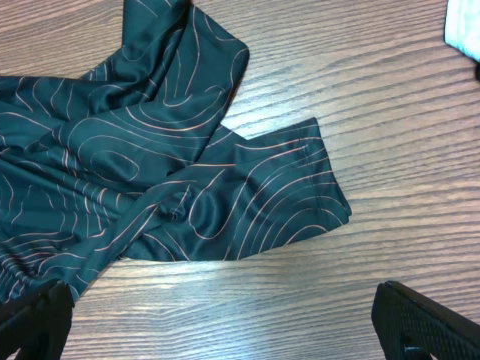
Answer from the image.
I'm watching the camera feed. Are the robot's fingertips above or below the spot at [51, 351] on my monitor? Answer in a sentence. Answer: In the picture, the robot's fingertips are above the spot at [51, 351].
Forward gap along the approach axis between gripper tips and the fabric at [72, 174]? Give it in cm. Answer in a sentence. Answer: Counting only the direction the gripper points, the fabric at [72, 174] is ahead of the jaw tips by 20.1 cm.
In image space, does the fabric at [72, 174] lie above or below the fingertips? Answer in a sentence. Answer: In the photo, the fabric at [72, 174] is above the fingertips.
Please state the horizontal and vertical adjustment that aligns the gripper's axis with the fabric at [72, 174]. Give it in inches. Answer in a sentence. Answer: To center the fabric at [72, 174] on the tool axis, the gripper moves 5.5 in to the left and 1.9 in down.
